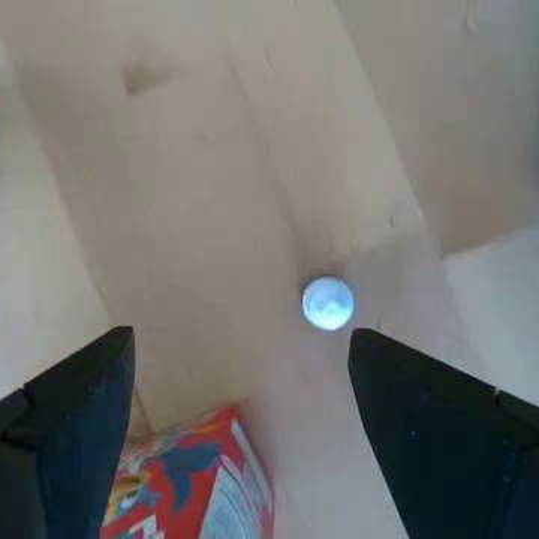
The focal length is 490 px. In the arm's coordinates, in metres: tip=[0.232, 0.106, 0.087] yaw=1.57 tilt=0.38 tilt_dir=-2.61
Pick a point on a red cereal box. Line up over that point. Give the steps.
Red cereal box: pixel (190, 472)
Where the gripper would land: (273, 301)
Error right in the image ≈ -0.022 m
Error up in the image ≈ -0.049 m
Image right, in the arm's axes = (cos(yaw), sin(yaw)) = (cos(1.57), sin(1.57)) = (0.001, 1.000)
Image up, in the arm's axes = (-sin(yaw), cos(yaw)) = (-1.000, 0.001)
Move = error right * image right + error up * image up = -0.022 * (0.001, 1.000) + (-0.049) * (-1.000, 0.001) = (0.049, -0.022) m
Target = tip + move = (0.232, 0.106) + (0.049, -0.022) = (0.281, 0.084) m
Length of the move = sqrt(0.049^2 + (-0.022)^2) = 0.054 m
Already lined up (within 0.02 m)? 0.054 >= 0.02, so no
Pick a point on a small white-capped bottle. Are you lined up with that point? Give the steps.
Small white-capped bottle: pixel (327, 304)
Where the gripper would land: (273, 301)
Error right in the image ≈ 0.021 m
Error up in the image ≈ 0.003 m
Image right, in the arm's axes = (cos(yaw), sin(yaw)) = (cos(1.57), sin(1.57)) = (0.001, 1.000)
Image up, in the arm's axes = (-sin(yaw), cos(yaw)) = (-1.000, 0.001)
Move = error right * image right + error up * image up = 0.021 * (0.001, 1.000) + 0.003 * (-1.000, 0.001) = (-0.003, 0.021) m
Target = tip + move = (0.232, 0.106) + (-0.003, 0.021) = (0.229, 0.127) m
Length of the move = sqrt((-0.003)^2 + 0.021^2) = 0.021 m
Lined up (within 0.02 m)? 0.021 >= 0.02, so no
